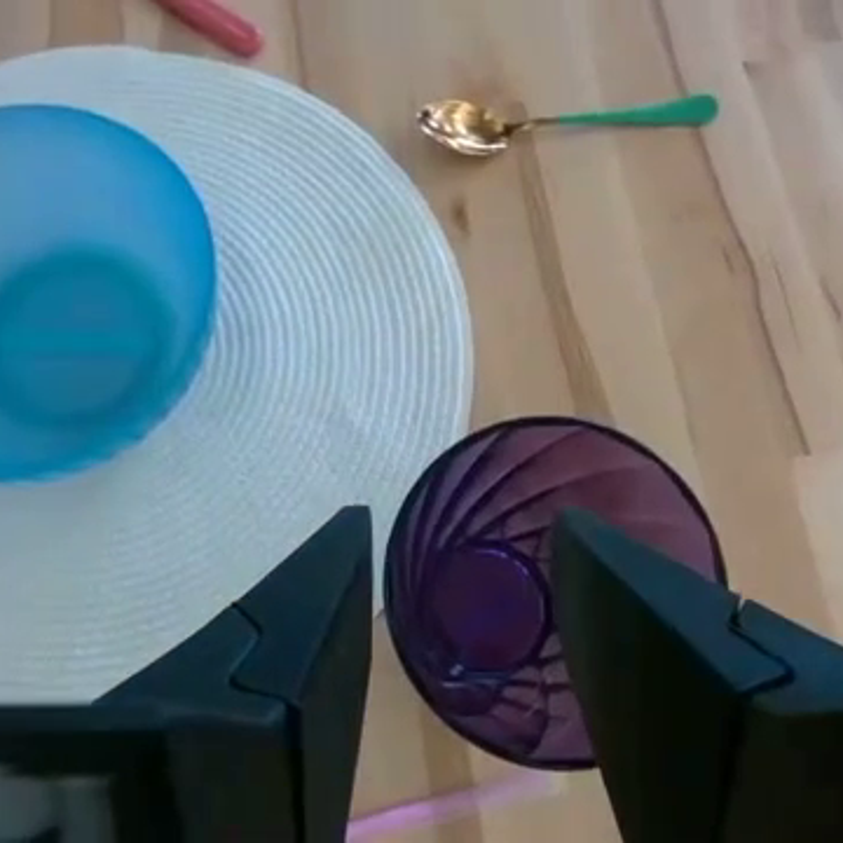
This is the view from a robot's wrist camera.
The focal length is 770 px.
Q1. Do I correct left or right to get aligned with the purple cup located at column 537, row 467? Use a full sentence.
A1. Measured against the claw, the purple cup located at column 537, row 467 lies right.

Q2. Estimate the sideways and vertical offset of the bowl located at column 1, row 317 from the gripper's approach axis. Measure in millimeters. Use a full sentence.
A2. It's 211 mm to the left and 31 mm down in the gripper's frame.

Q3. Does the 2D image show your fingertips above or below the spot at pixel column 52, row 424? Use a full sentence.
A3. In the 2D image, the fingertips are below the spot at pixel column 52, row 424.

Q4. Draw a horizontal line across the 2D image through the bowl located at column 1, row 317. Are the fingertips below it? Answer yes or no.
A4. Yes.

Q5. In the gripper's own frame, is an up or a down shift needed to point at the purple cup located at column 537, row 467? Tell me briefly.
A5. It's down.

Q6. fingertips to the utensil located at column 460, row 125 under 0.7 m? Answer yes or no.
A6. yes

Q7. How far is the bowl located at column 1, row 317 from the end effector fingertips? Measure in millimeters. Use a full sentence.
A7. The Euclidean distance from the gripper fingertips to the bowl located at column 1, row 317 is 347 mm.

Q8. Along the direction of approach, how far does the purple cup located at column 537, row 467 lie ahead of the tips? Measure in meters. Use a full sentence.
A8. In the gripper's forward direction, the gap from the tips to the purple cup located at column 537, row 467 measures 0.100 m.

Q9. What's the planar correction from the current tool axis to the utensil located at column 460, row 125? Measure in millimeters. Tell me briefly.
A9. Go 18 mm to the right and 58 mm up.

